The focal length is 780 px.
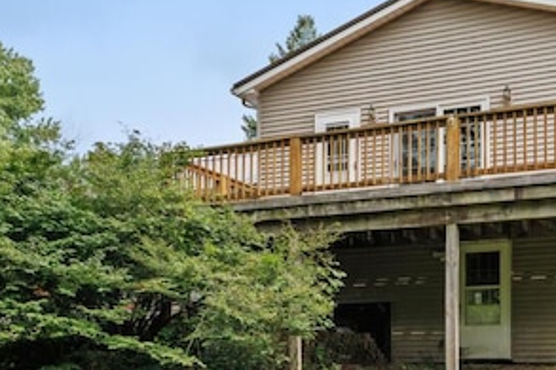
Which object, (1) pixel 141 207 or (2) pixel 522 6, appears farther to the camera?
(2) pixel 522 6

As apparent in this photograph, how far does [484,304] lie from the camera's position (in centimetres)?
1312

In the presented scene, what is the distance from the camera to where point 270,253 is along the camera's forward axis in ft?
34.5

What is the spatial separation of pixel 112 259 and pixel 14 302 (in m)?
1.73

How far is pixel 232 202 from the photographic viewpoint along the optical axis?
11.4m

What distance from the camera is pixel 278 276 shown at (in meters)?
10.00

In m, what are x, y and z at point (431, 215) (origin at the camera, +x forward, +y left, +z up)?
(10.38, -2.03, -0.41)

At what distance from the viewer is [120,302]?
10.1 m

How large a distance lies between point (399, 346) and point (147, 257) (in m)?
5.69

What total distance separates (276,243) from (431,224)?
214 centimetres

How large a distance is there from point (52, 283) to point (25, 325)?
605 mm

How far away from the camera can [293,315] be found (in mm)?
9787

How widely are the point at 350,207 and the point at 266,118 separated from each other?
15.0ft

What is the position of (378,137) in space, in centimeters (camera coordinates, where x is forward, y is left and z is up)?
(1166, -148, 68)

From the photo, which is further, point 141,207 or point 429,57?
point 429,57

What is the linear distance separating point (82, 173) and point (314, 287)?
3545 millimetres

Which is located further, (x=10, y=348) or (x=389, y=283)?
(x=389, y=283)

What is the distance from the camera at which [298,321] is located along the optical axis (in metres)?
9.68

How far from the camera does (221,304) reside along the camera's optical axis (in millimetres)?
9343

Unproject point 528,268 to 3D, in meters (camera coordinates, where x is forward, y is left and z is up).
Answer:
(12.89, -4.13, -1.39)

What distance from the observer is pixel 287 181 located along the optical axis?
11.4 meters
